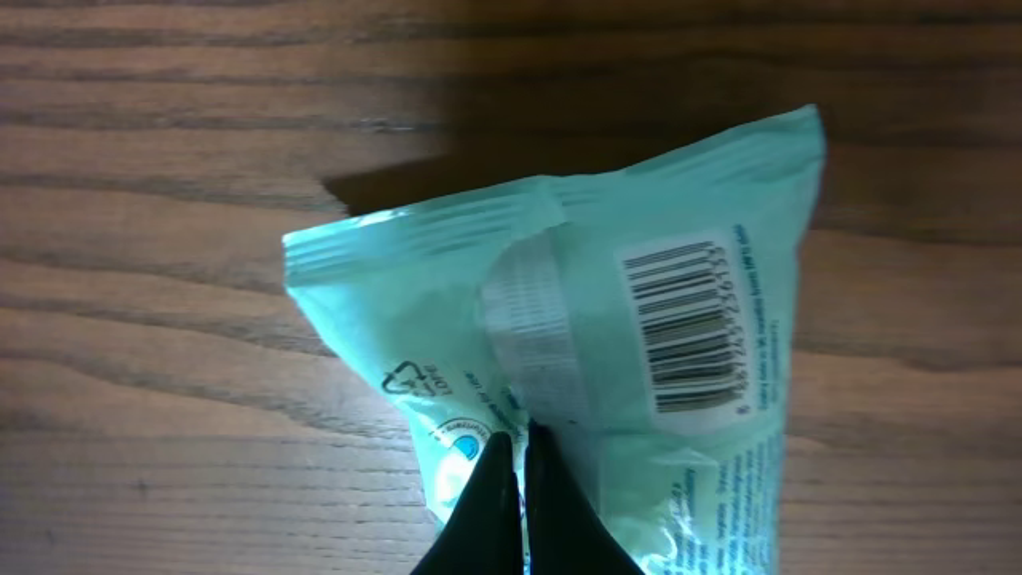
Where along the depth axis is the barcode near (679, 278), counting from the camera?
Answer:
8.6 cm
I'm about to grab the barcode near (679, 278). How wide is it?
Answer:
1.7 cm
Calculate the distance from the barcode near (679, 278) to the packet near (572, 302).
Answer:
1.8 cm
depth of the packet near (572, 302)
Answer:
8.9 cm
